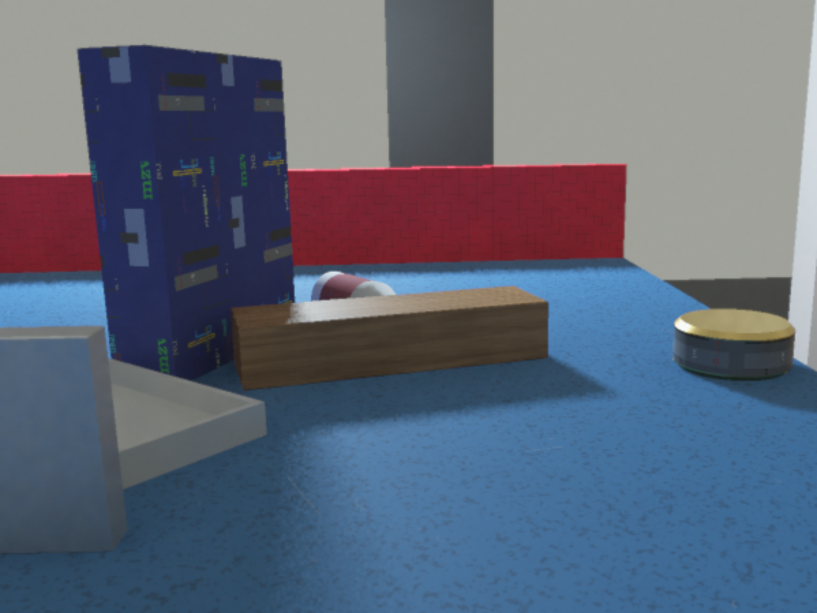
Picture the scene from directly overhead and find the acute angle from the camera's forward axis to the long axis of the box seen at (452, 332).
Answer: 74 degrees
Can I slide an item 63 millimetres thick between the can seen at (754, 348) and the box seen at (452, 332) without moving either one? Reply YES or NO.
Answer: YES
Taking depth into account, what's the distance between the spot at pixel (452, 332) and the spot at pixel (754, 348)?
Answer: 215 millimetres
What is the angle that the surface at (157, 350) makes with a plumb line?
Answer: 0 degrees
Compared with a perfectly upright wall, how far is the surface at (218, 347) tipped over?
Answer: 0 degrees
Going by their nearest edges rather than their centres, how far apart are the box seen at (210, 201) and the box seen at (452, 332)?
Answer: 8 millimetres
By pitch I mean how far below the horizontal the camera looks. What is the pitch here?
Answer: 12 degrees
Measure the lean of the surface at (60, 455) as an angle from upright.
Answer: 0 degrees
